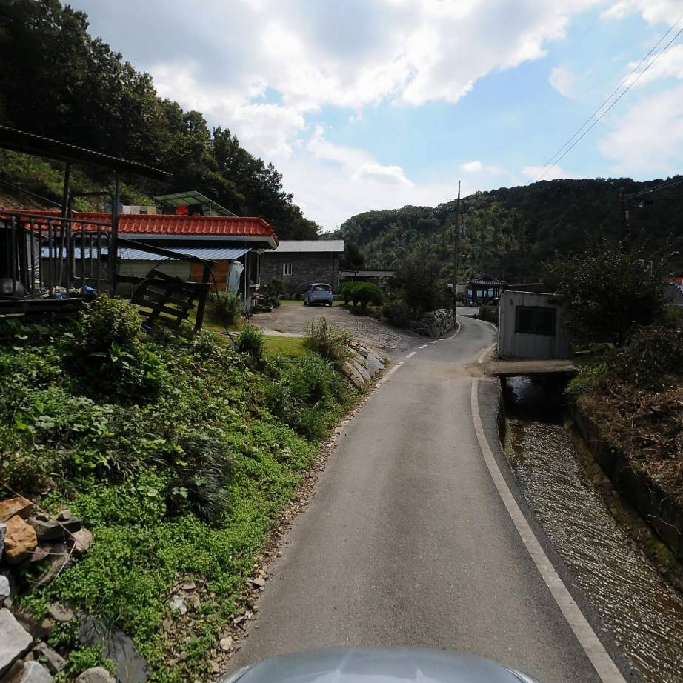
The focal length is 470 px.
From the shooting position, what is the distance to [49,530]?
3.58m

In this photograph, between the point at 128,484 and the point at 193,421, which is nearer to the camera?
the point at 128,484

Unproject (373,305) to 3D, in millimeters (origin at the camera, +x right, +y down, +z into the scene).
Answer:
(2018, -2248, 28797)

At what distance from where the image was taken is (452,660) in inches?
106

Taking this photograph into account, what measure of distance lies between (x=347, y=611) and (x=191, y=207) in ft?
118

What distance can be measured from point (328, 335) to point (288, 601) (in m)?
10.1

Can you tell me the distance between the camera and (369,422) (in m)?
10.1

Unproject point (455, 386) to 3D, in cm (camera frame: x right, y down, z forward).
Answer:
(336, 129, 1384)

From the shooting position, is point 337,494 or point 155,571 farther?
point 337,494

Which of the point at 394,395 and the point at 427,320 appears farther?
the point at 427,320

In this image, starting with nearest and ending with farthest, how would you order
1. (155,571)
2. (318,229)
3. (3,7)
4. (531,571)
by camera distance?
(155,571)
(531,571)
(3,7)
(318,229)

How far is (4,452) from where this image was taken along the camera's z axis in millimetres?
3934

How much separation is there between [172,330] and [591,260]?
13.2 metres

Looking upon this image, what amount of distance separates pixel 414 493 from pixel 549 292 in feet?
52.9

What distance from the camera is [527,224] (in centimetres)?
7609

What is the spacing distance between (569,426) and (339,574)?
957 cm

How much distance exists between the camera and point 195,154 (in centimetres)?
4822

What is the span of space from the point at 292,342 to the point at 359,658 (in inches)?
465

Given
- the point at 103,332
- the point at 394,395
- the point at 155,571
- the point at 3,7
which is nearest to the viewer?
the point at 155,571

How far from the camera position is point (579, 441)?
10824mm

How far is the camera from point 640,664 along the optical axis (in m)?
4.10

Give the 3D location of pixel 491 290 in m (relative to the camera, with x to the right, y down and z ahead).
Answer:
(21.11, -7.19, 64.79)

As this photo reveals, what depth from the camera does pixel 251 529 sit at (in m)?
5.26
